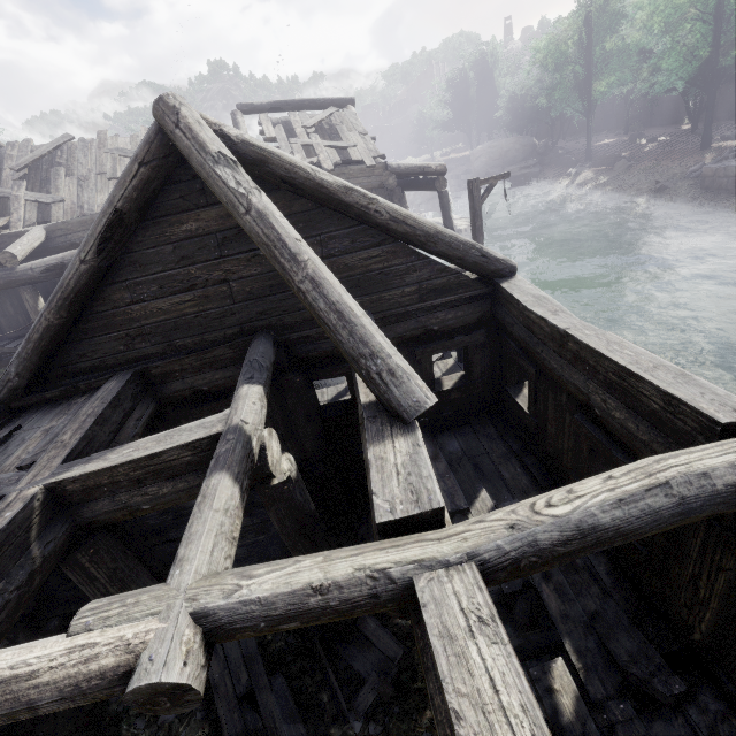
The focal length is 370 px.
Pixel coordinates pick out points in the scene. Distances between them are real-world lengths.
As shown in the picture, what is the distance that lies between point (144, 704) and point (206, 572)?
691mm

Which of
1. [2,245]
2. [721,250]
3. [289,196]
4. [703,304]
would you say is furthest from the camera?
[721,250]

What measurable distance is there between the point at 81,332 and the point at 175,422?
6.84 feet

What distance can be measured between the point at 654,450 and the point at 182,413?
6855 millimetres

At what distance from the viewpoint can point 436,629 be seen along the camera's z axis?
1969 mm

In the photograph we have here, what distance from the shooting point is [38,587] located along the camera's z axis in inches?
144

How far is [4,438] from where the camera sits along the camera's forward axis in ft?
17.1

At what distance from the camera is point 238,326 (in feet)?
19.7

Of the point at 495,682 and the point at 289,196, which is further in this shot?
the point at 289,196

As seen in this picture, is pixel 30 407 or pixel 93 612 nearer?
pixel 93 612

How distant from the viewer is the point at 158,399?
6.26m

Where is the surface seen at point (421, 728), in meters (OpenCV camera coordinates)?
(0.77, 5.17, 5.28)

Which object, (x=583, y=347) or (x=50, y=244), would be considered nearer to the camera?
(x=583, y=347)

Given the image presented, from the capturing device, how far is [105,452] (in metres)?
4.12

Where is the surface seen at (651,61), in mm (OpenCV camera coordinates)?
(19378, -20950, 25156)

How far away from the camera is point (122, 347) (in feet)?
19.6

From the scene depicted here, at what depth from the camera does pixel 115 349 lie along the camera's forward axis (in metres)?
5.98

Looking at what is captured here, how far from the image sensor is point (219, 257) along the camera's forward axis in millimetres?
5496

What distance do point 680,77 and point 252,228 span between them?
116 feet

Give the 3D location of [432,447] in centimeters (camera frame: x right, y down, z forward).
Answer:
(131, 162, 744)

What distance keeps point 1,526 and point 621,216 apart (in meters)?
30.1

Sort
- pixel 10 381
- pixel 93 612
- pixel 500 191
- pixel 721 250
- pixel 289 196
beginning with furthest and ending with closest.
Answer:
pixel 500 191, pixel 721 250, pixel 10 381, pixel 289 196, pixel 93 612

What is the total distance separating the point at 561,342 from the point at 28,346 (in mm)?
7581
